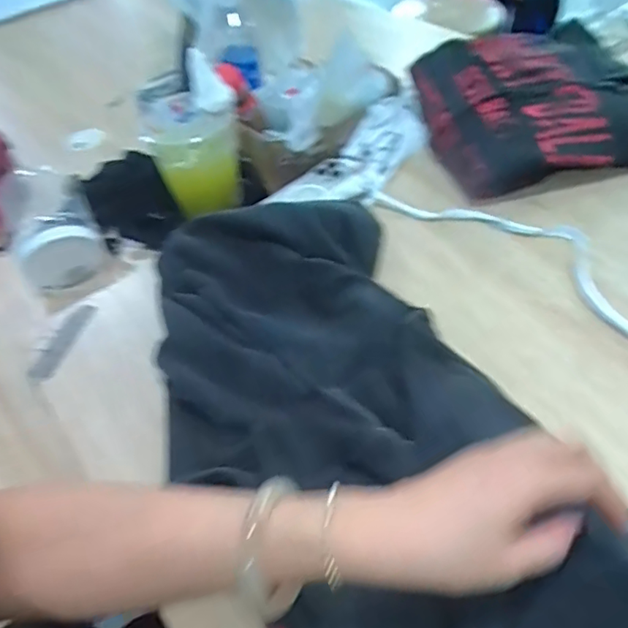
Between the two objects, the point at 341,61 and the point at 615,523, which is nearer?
the point at 615,523

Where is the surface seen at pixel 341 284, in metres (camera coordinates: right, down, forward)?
(0.028, -0.031, 0.545)

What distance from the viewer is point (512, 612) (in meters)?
0.34

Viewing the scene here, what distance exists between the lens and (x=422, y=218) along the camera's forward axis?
66.0cm

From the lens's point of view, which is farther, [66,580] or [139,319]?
[139,319]

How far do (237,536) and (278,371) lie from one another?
0.21 meters

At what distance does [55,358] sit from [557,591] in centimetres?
49.2

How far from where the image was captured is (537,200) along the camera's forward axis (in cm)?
64.9

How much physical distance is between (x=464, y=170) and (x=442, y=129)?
67 millimetres

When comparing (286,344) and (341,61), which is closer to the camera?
(286,344)

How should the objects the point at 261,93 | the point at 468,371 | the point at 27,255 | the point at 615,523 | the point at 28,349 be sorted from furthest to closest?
1. the point at 261,93
2. the point at 27,255
3. the point at 28,349
4. the point at 468,371
5. the point at 615,523

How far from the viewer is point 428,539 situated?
0.902 ft

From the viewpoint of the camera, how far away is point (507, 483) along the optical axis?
280 mm

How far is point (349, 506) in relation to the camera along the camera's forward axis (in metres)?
0.29

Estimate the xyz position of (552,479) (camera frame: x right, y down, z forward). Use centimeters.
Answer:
(12.7, 8.9, 28.2)

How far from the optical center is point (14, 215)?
71.3cm

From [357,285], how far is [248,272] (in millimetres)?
111

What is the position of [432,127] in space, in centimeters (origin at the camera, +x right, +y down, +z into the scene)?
(15.3, -24.1, 68.4)

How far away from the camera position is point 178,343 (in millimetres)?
515

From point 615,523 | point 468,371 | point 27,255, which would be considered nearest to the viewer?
point 615,523

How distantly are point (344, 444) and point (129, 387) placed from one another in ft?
0.71

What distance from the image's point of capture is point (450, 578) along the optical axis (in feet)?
0.90

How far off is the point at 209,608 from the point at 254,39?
74.4cm
